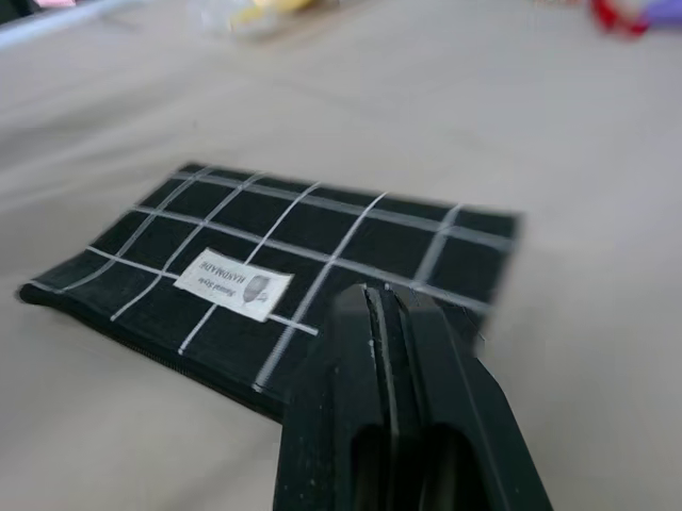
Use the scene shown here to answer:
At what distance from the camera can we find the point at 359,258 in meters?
0.189

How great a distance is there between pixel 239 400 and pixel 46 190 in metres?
0.243

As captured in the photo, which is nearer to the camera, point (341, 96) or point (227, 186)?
point (227, 186)

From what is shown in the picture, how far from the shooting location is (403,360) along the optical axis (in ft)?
0.218

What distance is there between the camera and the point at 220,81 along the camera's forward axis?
39.6 centimetres

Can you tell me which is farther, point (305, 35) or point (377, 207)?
point (305, 35)

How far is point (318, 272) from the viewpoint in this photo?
0.187m

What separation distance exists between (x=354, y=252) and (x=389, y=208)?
34 millimetres

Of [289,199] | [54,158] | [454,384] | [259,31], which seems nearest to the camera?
[454,384]

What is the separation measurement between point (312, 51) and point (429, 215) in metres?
0.286

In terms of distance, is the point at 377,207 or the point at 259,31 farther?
the point at 259,31

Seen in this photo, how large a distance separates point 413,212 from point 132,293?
139 millimetres

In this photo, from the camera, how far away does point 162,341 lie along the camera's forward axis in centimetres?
17.6

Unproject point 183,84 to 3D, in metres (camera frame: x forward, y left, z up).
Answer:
(0.403, 0.147, 0.165)

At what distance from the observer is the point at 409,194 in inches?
9.15

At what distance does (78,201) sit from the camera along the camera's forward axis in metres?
0.280

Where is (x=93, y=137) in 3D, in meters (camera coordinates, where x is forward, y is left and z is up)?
(0.351, 0.204, 0.099)

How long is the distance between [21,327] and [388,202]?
193 mm

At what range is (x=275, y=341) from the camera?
0.166 metres

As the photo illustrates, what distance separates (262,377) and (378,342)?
10.0cm

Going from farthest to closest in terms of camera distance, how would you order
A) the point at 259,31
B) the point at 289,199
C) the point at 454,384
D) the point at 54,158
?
the point at 259,31, the point at 54,158, the point at 289,199, the point at 454,384

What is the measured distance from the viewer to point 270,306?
17.9cm

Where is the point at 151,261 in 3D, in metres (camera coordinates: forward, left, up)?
(0.211, 0.093, -0.003)
